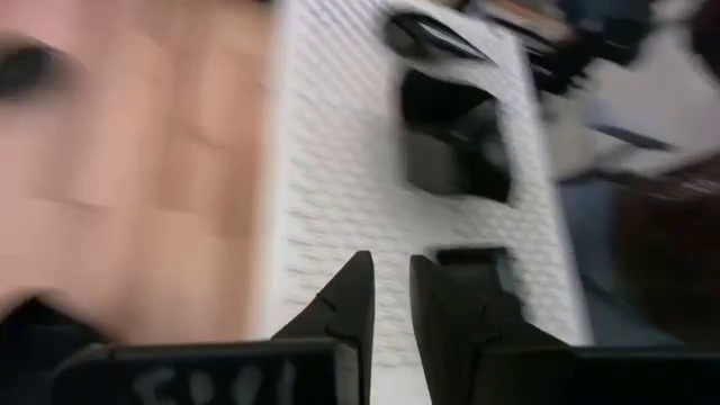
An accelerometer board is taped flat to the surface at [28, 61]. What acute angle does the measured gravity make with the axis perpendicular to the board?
2°
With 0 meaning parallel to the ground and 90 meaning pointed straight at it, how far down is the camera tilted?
59°
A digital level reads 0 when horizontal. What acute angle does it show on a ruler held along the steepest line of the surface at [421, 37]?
14°
